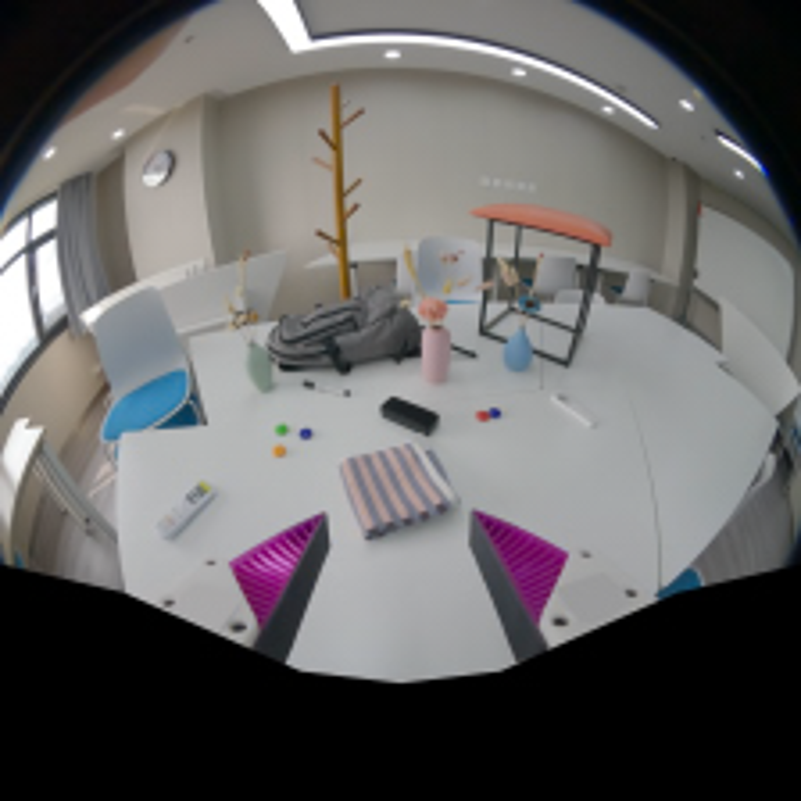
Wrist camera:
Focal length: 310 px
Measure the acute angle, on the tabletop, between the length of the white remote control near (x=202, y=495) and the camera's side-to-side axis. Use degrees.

64

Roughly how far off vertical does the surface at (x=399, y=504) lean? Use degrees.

86

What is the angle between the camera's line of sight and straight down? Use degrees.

52

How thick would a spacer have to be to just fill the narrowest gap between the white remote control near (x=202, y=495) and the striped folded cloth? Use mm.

273

